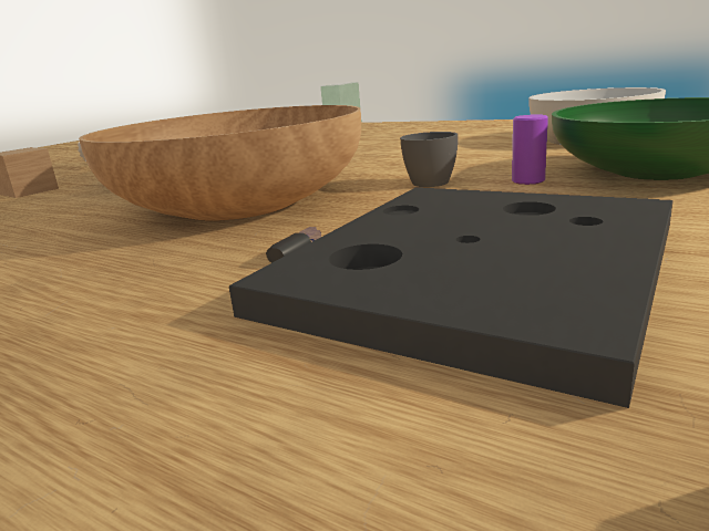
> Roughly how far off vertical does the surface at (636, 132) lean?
6°.
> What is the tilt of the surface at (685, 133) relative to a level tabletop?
82°.
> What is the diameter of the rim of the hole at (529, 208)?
0.032 meters.
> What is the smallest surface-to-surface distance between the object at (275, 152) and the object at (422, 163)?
0.039 meters.
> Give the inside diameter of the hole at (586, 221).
0.018 meters.
